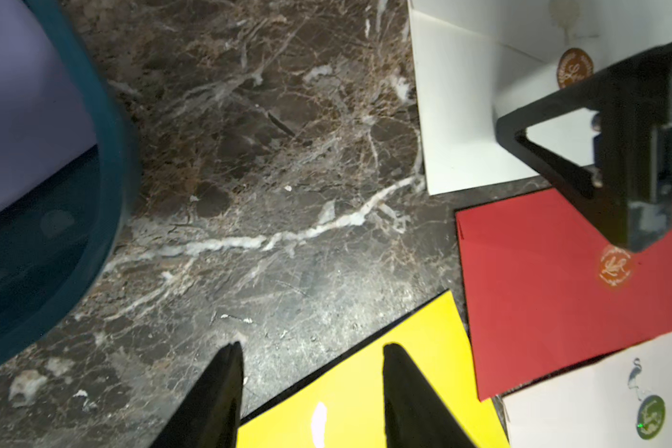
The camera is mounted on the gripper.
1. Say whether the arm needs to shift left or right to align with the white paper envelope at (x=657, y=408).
The answer is right.
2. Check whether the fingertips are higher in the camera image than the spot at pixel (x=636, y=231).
No.
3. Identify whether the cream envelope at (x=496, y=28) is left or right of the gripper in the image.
For the cream envelope at (x=496, y=28), it's right.
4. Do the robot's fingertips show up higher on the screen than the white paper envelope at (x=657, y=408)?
Yes.
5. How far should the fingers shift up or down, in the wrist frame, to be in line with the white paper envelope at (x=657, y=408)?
Just 15.3 cm down.
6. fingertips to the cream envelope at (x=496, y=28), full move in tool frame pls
Move 11.1 cm right, 7.6 cm up and 14.0 cm forward.
